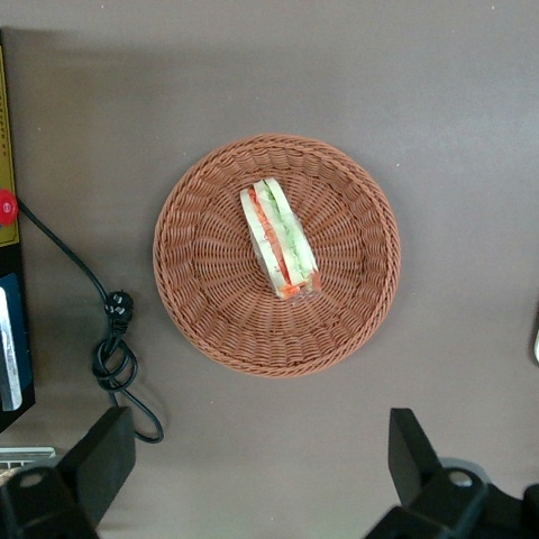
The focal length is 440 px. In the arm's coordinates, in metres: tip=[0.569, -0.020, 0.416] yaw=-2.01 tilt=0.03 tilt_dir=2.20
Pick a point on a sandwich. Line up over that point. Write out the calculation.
Sandwich: pixel (279, 240)
Going straight down, the gripper lands at: (287, 272)
Offset right in the image ~ -0.010 m
Offset up in the image ~ 0.030 m
Image right, in the arm's axes = (cos(yaw), sin(yaw)) = (cos(-2.01), sin(-2.01)) = (-0.425, -0.905)
Image up, in the arm's axes = (-sin(yaw), cos(yaw)) = (0.905, -0.425)
Move = offset right * image right + offset up * image up = -0.010 * (-0.425, -0.905) + 0.030 * (0.905, -0.425) = (0.031, -0.004) m
Target = tip + move = (0.569, -0.020) + (0.031, -0.004) = (0.600, -0.024) m
Length of the move = sqrt(0.031**2 + (-0.004)**2) = 0.031 m
Lined up before the move (within 0.02 m)? 0.031 >= 0.02, so no
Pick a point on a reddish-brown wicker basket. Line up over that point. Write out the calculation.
Reddish-brown wicker basket: pixel (204, 270)
Going straight down, the gripper lands at: (287, 272)
Offset right in the image ~ -0.110 m
Offset up in the image ~ -0.017 m
Image right, in the arm's axes = (cos(yaw), sin(yaw)) = (cos(-2.01), sin(-2.01)) = (-0.425, -0.905)
Image up, in the arm's axes = (-sin(yaw), cos(yaw)) = (0.905, -0.425)
Move = offset right * image right + offset up * image up = -0.110 * (-0.425, -0.905) + (-0.017) * (0.905, -0.425) = (0.031, 0.107) m
Target = tip + move = (0.569, -0.020) + (0.031, 0.107) = (0.600, 0.087) m
Length of the move = sqrt(0.031**2 + 0.107**2) = 0.111 m
Lined up before the move (within 0.02 m)? 0.111 >= 0.02, so no
